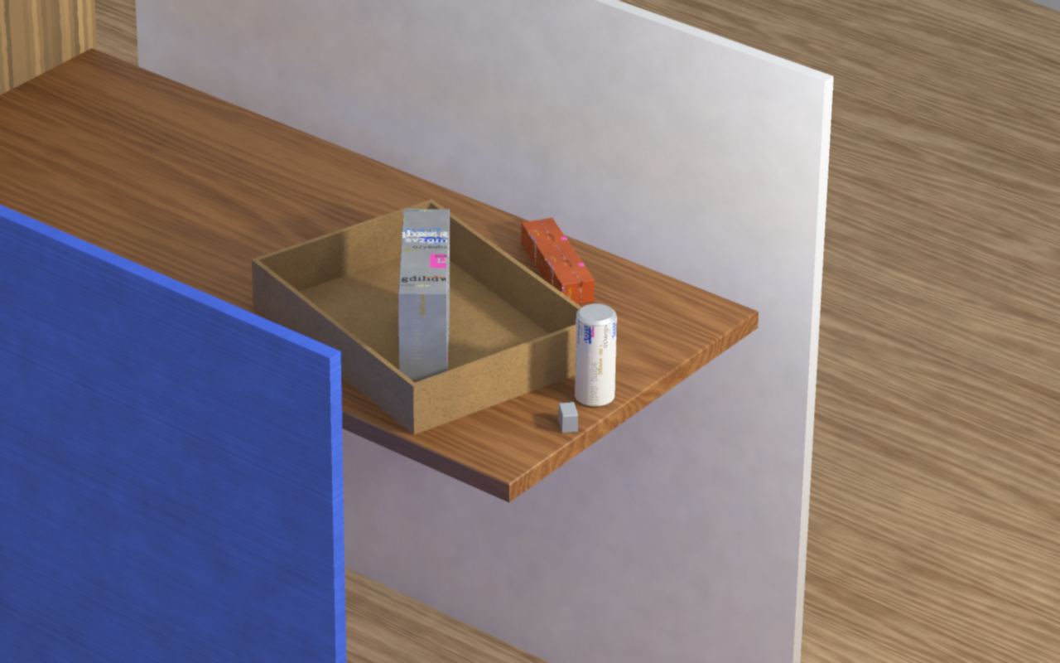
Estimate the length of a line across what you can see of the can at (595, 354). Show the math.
Physical size ≈ 14.2 cm
Opposite edges: (594, 407), (596, 303)
Size in the image = √((596 - 594)² + (407 - 303)²) = 104 px
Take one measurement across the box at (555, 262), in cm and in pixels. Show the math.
Physical size ≈ 5.9 cm
Opposite edges: (540, 273), (574, 250)
Size in the image = √((574 - 540)² + (273 - 250)²) = 41 px
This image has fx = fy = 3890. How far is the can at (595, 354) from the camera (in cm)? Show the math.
Distance = focal length · physical size / size in the image = 3890 · 14.2 / 104 = 531.1 cm
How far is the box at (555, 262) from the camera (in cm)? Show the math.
Distance = focal length · physical size / size in the image = 3890 · 5.9 / 41 = 559.8 cm
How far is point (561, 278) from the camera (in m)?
5.408
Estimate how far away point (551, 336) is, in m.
5.200
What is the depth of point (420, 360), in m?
5.165
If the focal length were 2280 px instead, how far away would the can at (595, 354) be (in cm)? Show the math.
Distance = focal length · physical size / size in the image = 2280 · 14.2 / 104 = 311.3 cm
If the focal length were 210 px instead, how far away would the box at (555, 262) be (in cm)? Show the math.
Distance = focal length · physical size / size in the image = 210 · 5.9 / 41 = 30.2 cm
